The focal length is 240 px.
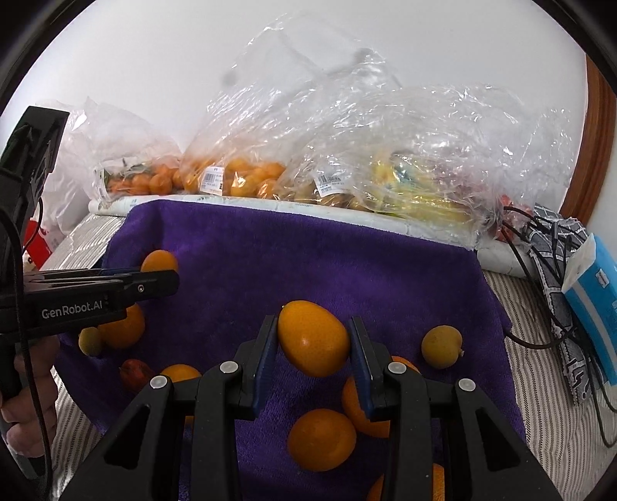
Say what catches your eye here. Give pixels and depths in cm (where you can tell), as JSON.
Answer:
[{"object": "stem nub", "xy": [461, 352], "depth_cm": 11.6}, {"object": "blue-and-white tissue pack", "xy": [594, 301]}, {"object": "egg-shaped orange-yellow fruit", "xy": [313, 338], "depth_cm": 9.9}]

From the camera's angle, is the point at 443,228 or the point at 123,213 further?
the point at 123,213

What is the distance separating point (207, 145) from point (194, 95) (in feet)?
0.33

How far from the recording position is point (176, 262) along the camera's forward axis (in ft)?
0.54

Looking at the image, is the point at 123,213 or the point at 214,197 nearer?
the point at 214,197

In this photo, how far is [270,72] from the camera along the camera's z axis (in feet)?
0.73

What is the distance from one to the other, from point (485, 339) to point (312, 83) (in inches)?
12.59

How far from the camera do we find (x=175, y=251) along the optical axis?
210mm

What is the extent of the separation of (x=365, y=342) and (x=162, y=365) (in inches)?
5.30

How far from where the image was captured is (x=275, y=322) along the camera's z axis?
0.369ft

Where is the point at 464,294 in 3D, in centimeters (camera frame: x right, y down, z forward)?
(11.2, 2.4, 15.1)

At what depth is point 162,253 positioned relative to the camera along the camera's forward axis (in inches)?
6.31

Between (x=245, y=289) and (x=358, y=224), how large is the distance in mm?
106

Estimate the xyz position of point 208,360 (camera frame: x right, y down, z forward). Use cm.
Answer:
(-6.9, 6.4, 13.5)

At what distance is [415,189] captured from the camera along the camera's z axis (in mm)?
202

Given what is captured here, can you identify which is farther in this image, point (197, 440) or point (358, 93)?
point (358, 93)

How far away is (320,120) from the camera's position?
253 millimetres

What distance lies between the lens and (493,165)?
18.8 centimetres
